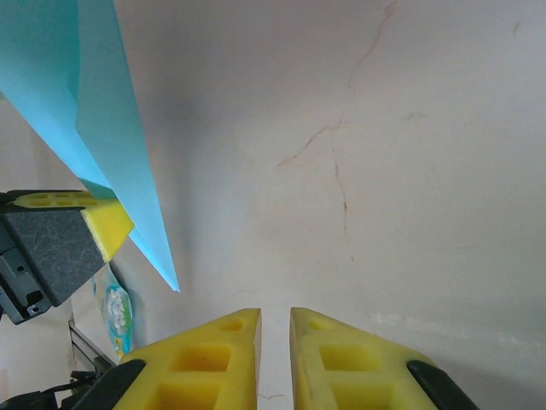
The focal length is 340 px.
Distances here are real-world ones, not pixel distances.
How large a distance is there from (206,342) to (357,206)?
0.090 metres

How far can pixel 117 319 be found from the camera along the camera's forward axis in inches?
14.33

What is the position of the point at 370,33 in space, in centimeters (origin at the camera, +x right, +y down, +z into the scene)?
(3.8, -6.5, 12.6)

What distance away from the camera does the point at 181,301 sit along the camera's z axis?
27.9 centimetres

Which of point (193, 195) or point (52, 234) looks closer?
point (52, 234)

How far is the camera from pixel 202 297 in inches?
9.86

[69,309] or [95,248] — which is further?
[69,309]

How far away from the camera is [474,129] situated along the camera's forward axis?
0.105m

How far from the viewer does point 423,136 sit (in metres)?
0.117

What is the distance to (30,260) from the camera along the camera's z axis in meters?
0.172

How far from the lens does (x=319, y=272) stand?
16.1cm

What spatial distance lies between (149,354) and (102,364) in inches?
21.05

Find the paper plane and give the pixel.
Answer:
(120,171)

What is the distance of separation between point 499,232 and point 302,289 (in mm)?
94

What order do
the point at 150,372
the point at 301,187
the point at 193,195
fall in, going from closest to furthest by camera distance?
the point at 150,372 → the point at 301,187 → the point at 193,195

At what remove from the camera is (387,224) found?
131 millimetres

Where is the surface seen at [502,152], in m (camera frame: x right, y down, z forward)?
(0.070, -0.016, 0.100)

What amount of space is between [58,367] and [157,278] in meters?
0.551
